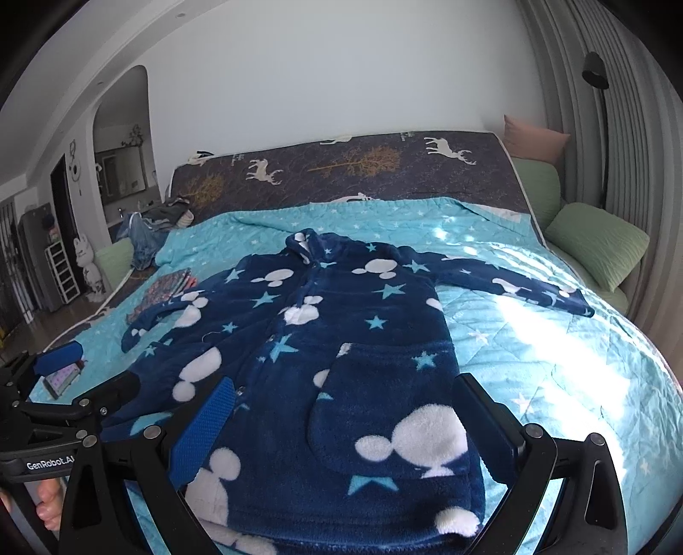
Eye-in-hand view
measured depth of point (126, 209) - 2.44 meters.
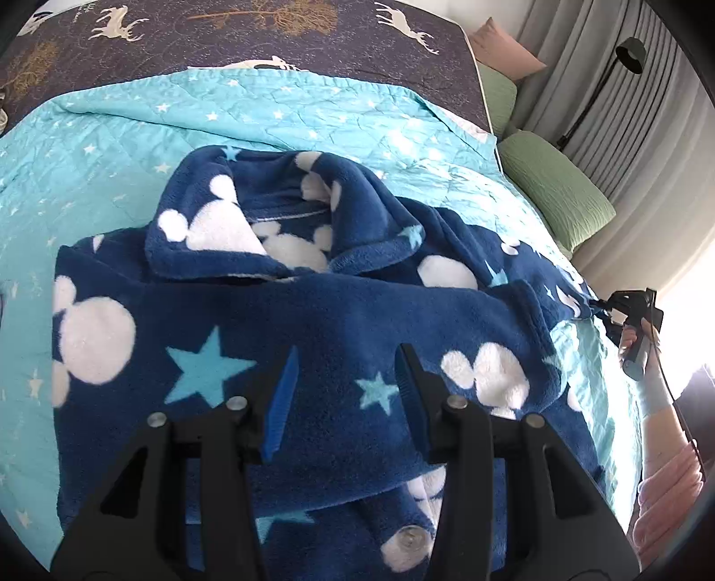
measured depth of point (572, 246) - 0.69 meters.
